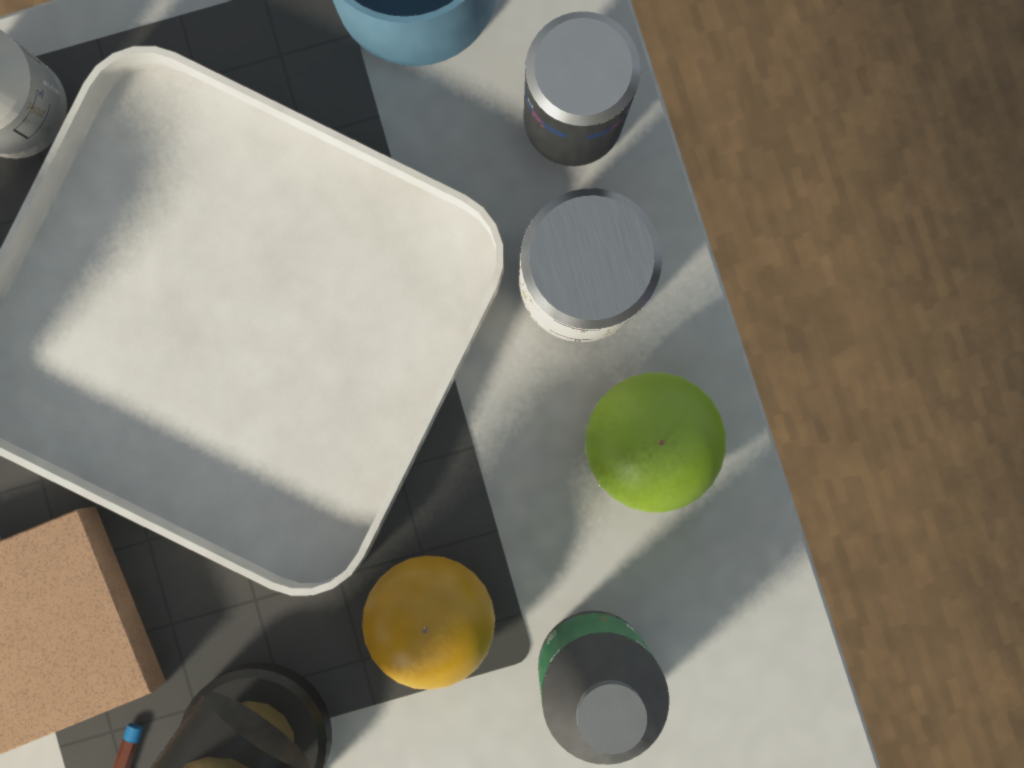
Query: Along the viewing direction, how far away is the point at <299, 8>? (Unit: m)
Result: Roughly 0.960 meters.
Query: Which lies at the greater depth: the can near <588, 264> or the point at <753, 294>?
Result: The point at <753, 294>.
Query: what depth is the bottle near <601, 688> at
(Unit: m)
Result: Roughly 0.774 meters.
